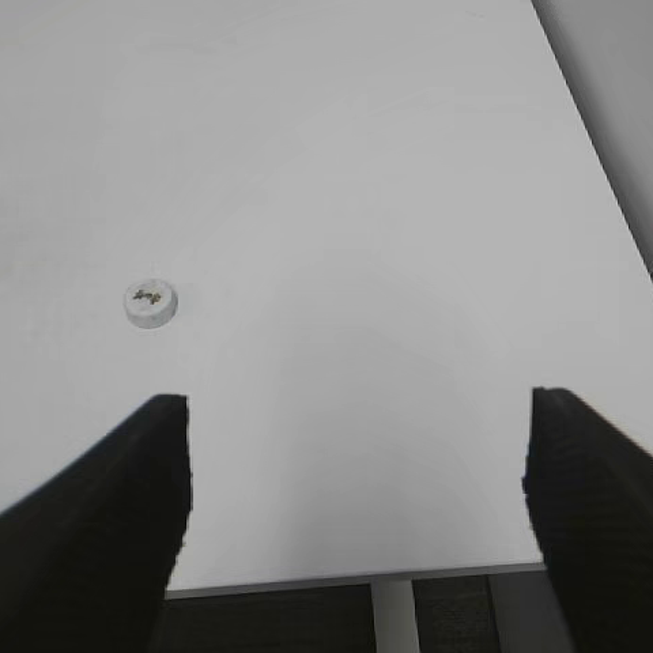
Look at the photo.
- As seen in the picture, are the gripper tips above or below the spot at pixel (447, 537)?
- above
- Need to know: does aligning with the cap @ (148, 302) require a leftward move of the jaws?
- yes
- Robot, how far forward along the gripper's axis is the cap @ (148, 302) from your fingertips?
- 26.3 cm
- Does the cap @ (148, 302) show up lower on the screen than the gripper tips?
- no
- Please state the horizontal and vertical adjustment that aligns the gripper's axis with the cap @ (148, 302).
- 12.2 cm left; 9.1 cm down
